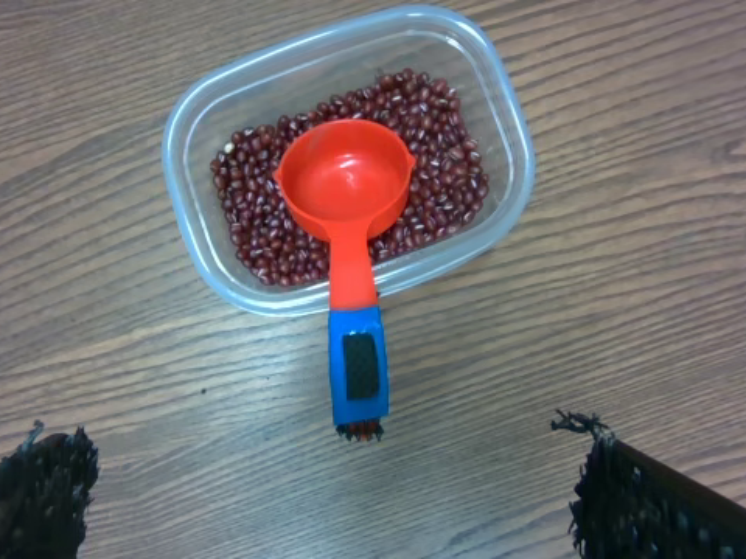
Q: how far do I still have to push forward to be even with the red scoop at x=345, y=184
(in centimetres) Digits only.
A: 18.7
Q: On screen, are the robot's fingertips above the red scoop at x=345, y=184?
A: no
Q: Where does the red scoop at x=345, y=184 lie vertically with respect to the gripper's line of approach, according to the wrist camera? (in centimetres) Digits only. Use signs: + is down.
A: -0.6
